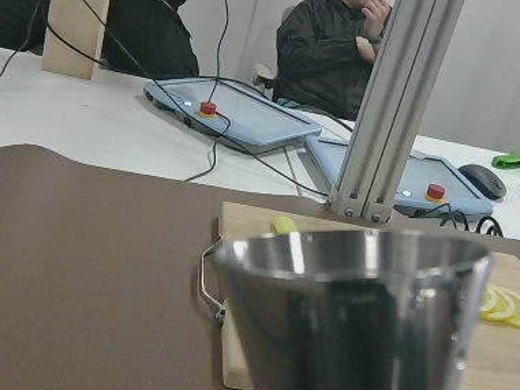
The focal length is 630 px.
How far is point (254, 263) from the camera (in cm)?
15.6
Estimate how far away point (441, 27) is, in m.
0.636
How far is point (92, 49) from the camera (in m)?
1.208
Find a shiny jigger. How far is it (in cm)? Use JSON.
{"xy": [356, 321], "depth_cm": 11.8}
